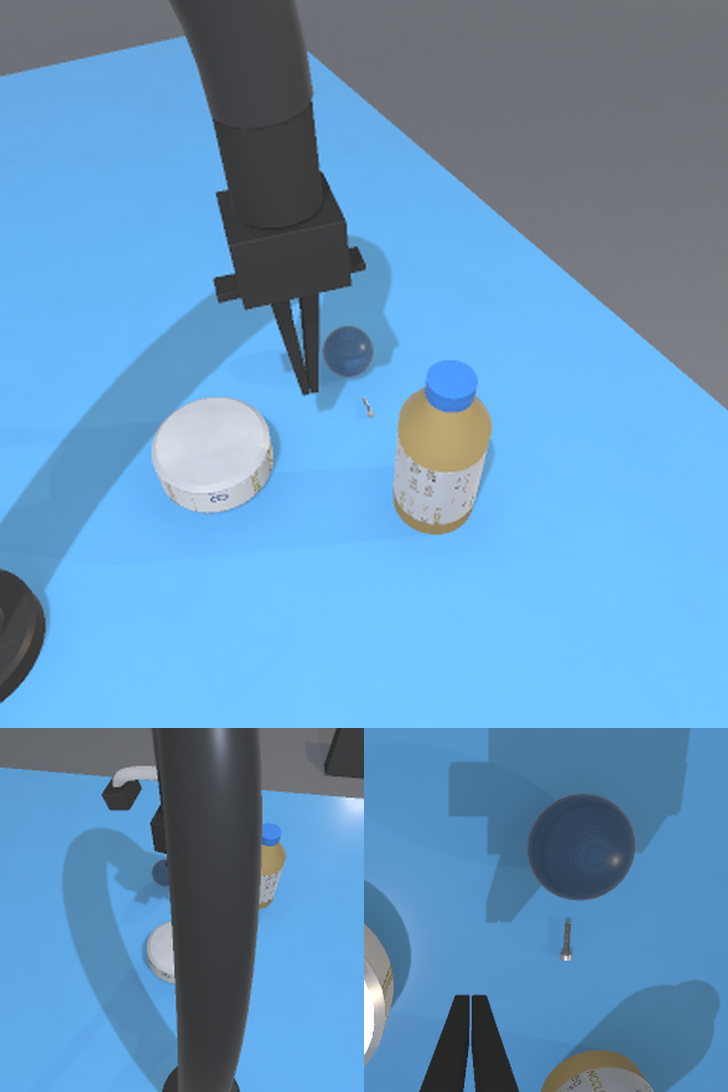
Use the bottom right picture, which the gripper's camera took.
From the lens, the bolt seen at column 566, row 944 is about 0.211 m away.
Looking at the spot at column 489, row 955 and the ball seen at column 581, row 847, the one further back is the spot at column 489, row 955.
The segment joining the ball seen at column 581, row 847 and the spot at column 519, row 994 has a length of 0.091 m.
